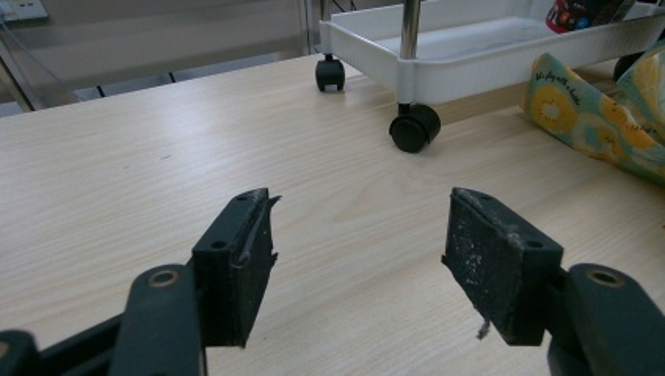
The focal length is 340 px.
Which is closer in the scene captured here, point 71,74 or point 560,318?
point 560,318

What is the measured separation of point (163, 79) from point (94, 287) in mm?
1326

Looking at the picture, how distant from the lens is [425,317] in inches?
6.82

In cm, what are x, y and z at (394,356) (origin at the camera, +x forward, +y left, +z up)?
(15.8, -2.9, -7.8)

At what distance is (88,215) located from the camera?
249 mm

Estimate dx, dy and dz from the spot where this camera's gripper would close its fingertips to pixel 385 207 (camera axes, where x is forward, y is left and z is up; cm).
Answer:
(12.7, -2.7, -0.6)

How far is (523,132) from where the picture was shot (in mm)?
317

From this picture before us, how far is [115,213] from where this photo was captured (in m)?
0.249

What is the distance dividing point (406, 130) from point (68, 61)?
135.8 centimetres

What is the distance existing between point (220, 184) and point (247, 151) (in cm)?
5.1

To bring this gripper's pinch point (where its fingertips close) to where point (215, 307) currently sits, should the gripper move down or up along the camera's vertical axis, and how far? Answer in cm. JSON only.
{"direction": "down", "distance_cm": 1.8}

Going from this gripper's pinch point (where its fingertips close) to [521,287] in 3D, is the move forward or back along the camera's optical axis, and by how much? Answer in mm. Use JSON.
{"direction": "back", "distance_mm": 42}

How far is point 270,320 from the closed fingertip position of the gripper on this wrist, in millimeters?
95

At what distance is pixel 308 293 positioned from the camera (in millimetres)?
187

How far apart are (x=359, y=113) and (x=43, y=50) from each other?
4.235 feet

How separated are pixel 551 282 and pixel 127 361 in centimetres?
7.9

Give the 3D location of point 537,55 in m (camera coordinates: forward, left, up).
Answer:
(0.290, -0.175, 0.114)

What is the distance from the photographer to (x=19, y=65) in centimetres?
110.5

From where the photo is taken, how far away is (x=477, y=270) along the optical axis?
88 millimetres

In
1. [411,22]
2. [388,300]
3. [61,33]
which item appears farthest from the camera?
[61,33]

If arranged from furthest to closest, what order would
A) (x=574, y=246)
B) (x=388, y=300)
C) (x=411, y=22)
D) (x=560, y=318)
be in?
1. (x=411, y=22)
2. (x=574, y=246)
3. (x=388, y=300)
4. (x=560, y=318)

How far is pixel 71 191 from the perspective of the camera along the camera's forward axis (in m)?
0.273

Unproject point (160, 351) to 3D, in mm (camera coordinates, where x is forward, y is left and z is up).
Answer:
(50, 25, -24)

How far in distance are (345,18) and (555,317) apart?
1.328ft

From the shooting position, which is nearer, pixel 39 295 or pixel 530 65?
pixel 39 295

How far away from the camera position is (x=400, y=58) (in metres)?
0.269
